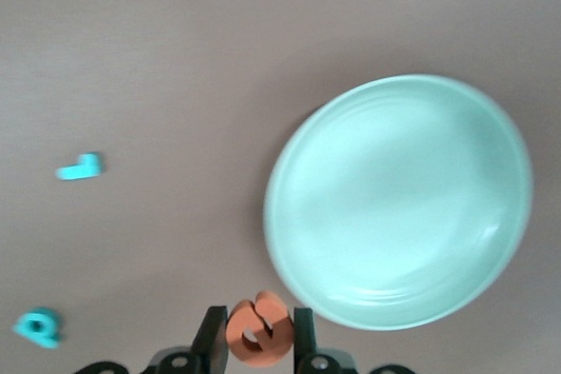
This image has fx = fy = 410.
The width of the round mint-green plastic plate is 20.2 centimeters.
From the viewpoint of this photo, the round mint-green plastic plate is 31.8 centimeters away.
